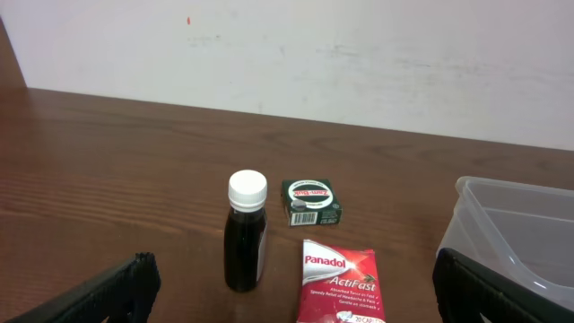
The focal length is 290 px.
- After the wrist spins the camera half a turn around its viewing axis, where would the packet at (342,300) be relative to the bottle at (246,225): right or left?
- Left
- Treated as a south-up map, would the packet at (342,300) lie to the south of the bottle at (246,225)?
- No
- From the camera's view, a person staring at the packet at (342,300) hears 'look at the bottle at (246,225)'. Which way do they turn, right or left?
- Left
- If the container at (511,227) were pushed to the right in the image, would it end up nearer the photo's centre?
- No
